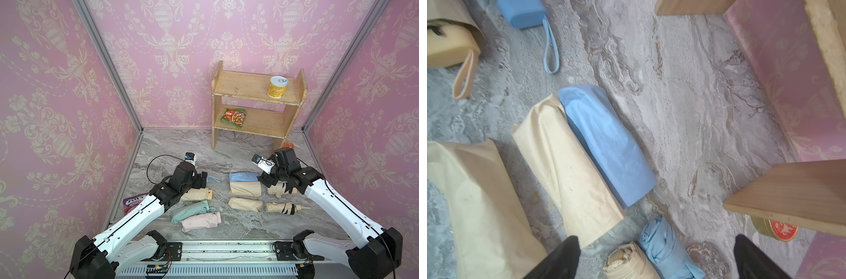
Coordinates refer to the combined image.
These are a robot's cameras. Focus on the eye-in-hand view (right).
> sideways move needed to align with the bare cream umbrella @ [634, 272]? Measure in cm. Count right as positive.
-2.4
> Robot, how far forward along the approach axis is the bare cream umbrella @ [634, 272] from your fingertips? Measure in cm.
5.8
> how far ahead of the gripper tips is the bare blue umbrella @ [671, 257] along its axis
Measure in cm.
8.7
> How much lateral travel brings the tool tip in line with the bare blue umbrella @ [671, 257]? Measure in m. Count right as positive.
+0.023
